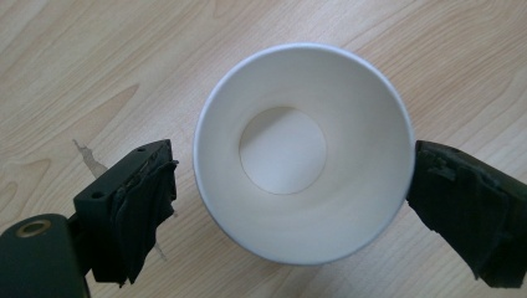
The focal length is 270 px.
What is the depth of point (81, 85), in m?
0.168
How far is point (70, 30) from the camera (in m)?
0.169
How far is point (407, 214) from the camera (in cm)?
16.8
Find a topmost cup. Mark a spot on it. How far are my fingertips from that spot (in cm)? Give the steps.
Where the fingertips would meet: pixel (287, 164), depth ~ 11.2 cm
Topmost cup: pixel (305, 140), depth ~ 16.8 cm
Ahead = object depth - fingertip depth = 16.8 - 11.2 = 5.6 cm
Right of the fingertips ~ 1.6 cm
Down from the fingertips ~ -1.1 cm
Total distance = sqrt(ahead**2 + right**2 + down**2) = sqrt(5.6**2 + 1.6**2 + (-1.1)**2) = 5.9 cm
